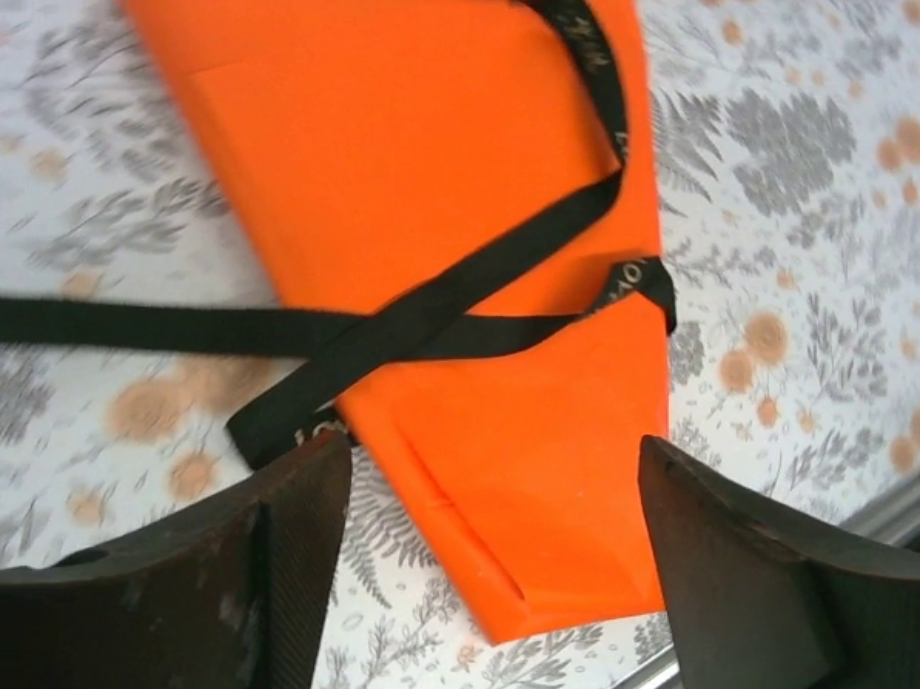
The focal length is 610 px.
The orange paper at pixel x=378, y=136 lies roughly two hundred nineteen millimetres from the fingertips.
